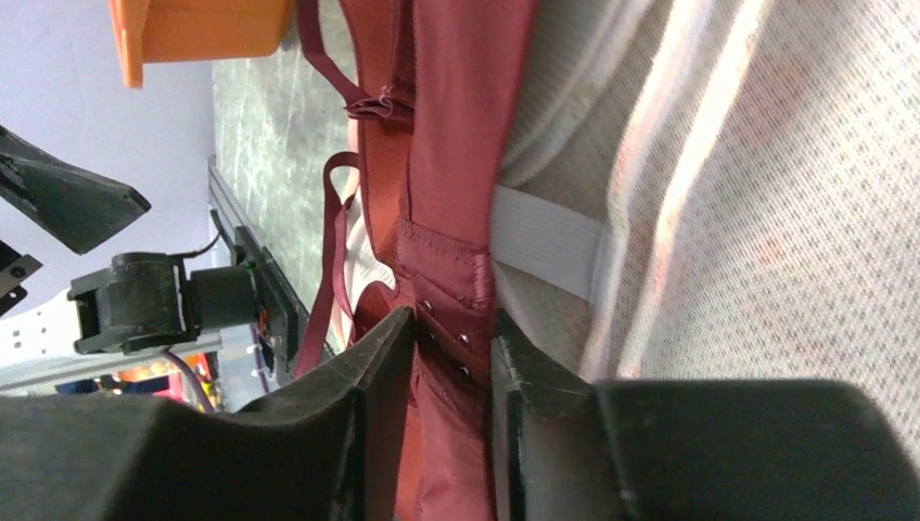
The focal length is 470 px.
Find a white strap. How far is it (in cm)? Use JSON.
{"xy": [547, 238], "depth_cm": 16.3}
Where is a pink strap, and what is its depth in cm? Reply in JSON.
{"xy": [346, 157], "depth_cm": 27.7}
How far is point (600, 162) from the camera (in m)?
0.147
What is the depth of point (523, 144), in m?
0.168
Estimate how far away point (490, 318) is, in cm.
11.9
